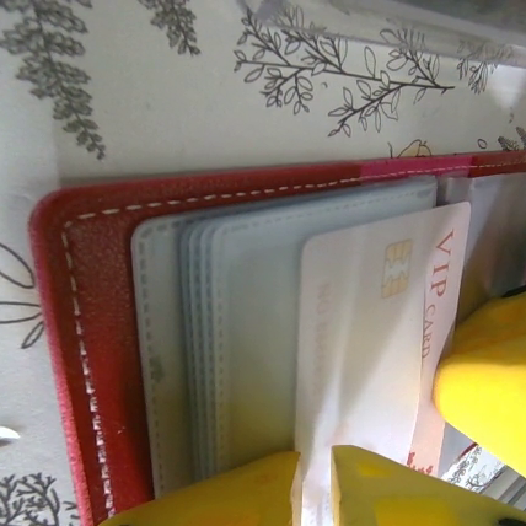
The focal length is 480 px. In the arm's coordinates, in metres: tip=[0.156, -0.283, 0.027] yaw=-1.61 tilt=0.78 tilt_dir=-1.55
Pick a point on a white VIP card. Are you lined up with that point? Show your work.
White VIP card: at (363, 344)
Where the gripper would land if it went straight down: (305, 463)
Error right in the image ≈ 0.016 m
Error up in the image ≈ 0.021 m
Image right, in the arm's axes = (cos(yaw), sin(yaw)) = (cos(-1.61), sin(-1.61)) = (-0.039, -0.999)
Image up, in the arm's axes = (-sin(yaw), cos(yaw)) = (0.999, -0.039)
Move = error right × image right + error up × image up = 0.016 × (-0.039, -0.999) + 0.021 × (0.999, -0.039) = (0.020, -0.017) m
Goal = tip + move = (0.156, -0.283) + (0.020, -0.017) = (0.176, -0.300) m
Distance to move = √(0.020² + (-0.017)²) = 0.026 m
Lined up (within 0.02 m)? 0.026 ≥ 0.02, so no
